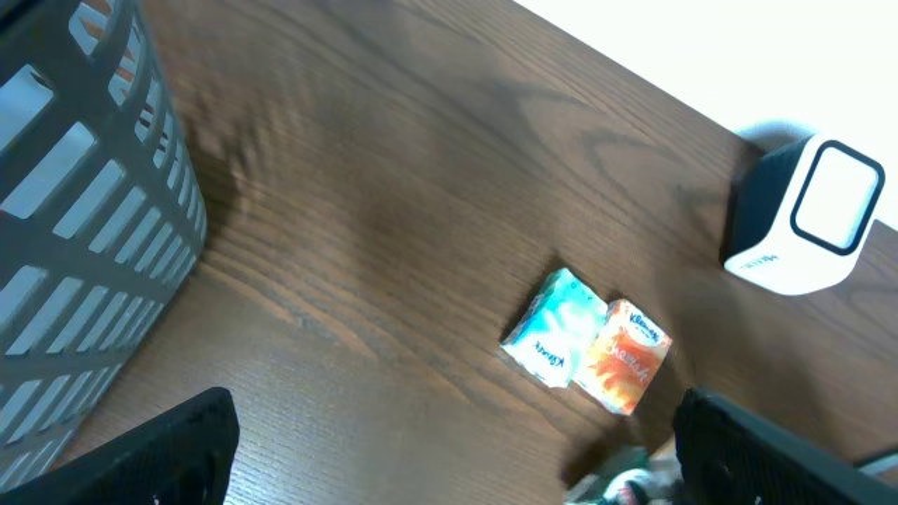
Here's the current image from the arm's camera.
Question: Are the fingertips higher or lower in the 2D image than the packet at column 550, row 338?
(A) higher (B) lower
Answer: (B) lower

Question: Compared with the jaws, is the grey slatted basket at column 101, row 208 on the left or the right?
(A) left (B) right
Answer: (A) left

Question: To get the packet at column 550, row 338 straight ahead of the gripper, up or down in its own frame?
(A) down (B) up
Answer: (A) down

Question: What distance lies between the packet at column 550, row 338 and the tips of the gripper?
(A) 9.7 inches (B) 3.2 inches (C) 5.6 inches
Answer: (A) 9.7 inches

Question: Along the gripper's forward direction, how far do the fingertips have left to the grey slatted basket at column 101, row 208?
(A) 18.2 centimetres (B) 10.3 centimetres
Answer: (B) 10.3 centimetres

